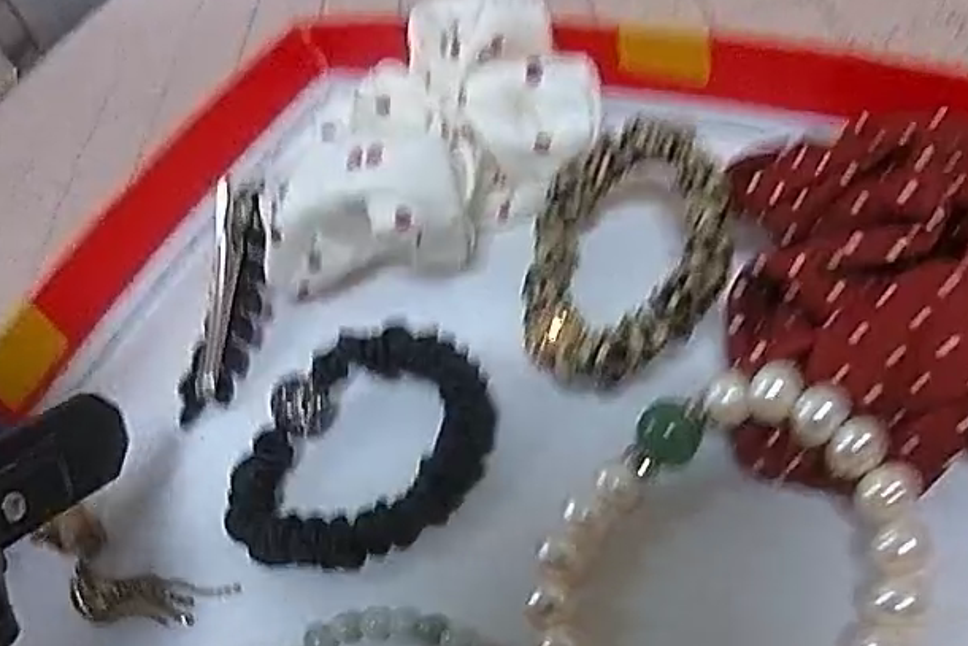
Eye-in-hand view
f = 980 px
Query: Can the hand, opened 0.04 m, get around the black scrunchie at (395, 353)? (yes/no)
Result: no
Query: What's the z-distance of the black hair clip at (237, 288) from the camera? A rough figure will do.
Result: roughly 0.23 m
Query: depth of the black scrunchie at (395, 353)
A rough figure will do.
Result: roughly 0.20 m
